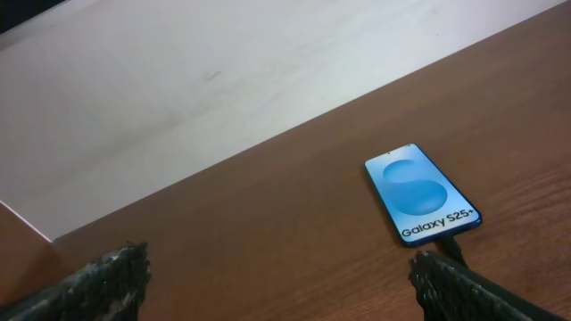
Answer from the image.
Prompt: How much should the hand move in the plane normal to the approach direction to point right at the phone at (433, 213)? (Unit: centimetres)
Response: Go 14.9 centimetres to the right and 10.4 centimetres down.

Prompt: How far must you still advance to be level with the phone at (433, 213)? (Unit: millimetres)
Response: About 169 millimetres, forward only.

